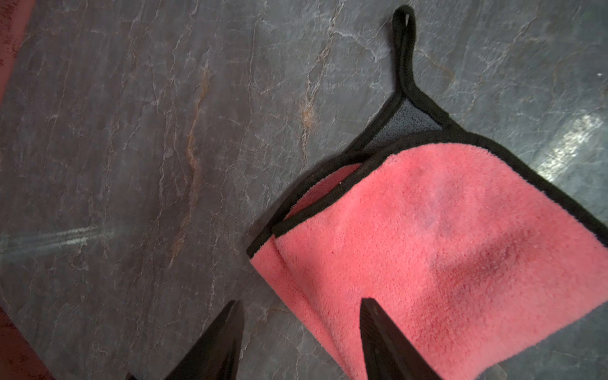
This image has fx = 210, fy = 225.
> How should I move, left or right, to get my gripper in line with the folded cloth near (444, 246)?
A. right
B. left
A
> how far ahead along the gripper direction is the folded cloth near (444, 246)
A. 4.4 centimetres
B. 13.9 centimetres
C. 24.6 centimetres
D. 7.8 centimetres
A
